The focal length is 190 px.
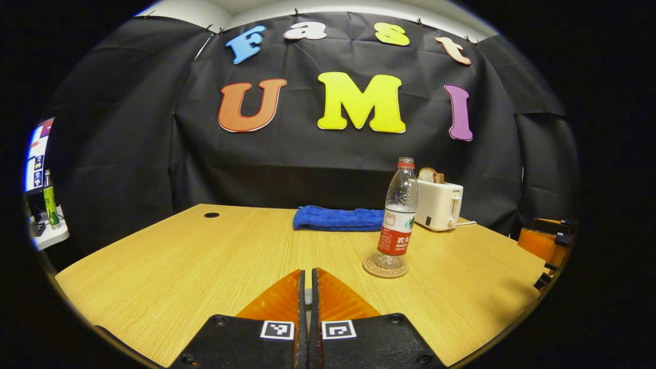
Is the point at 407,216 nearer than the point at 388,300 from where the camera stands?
No

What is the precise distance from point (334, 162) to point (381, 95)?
0.376 m

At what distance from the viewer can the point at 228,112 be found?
0.680 metres

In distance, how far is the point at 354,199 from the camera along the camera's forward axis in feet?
2.229

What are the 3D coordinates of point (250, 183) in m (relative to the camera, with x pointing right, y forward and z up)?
(-0.302, 0.680, 0.009)

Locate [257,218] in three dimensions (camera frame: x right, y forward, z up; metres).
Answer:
(-0.221, 0.548, -0.121)

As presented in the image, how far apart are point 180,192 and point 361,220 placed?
0.820m

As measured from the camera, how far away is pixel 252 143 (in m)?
0.675

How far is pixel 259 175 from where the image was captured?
676mm

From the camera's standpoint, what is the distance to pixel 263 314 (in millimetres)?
75

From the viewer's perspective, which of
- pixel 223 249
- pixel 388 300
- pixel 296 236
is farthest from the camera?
pixel 296 236

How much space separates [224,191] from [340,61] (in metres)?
0.818

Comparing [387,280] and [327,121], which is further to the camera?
[327,121]

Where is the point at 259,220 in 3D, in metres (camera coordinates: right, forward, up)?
(-0.206, 0.525, -0.124)

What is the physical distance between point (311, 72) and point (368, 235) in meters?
0.751

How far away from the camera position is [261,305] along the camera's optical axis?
0.275ft

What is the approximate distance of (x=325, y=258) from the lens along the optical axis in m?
0.335

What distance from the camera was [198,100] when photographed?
2.180ft

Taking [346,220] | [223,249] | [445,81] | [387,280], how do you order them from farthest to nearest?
[445,81] > [346,220] > [223,249] > [387,280]

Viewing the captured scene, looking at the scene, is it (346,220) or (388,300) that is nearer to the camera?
(388,300)

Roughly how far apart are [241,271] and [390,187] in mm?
300

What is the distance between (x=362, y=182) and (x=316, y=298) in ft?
1.942

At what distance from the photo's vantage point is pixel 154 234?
0.302 m
